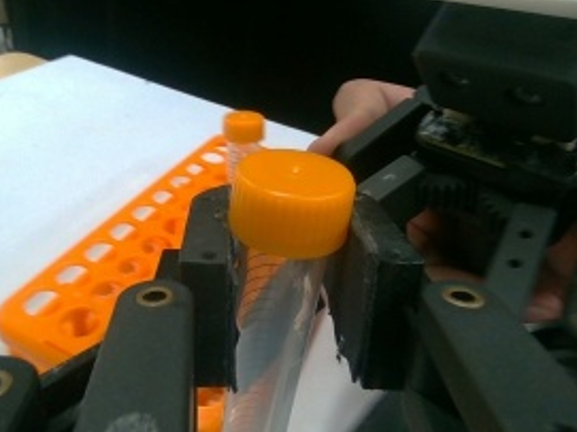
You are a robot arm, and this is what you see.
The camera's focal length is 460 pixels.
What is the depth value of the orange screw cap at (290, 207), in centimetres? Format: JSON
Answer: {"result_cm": 8.3}
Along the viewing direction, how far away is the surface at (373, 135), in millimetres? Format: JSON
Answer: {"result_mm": 161}
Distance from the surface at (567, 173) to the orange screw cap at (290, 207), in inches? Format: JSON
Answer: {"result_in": 3.5}
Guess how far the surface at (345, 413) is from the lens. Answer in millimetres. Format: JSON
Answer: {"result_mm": 258}
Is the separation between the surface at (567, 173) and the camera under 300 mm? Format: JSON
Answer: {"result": true}
